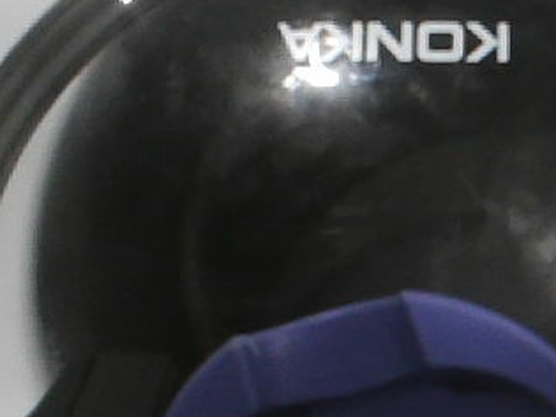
### Which is closer to the camera if you compare the spot at (22, 147) and the spot at (187, 410)?
The spot at (187, 410).

### Which is closer to the camera if you compare the spot at (465, 329) and the spot at (214, 138)?
The spot at (465, 329).

### Determine the distance from the spot at (187, 410) to the spot at (32, 59).
10.9 centimeters.

### The spot at (22, 147) from the spot at (465, 329), distance?
11.9 centimeters.

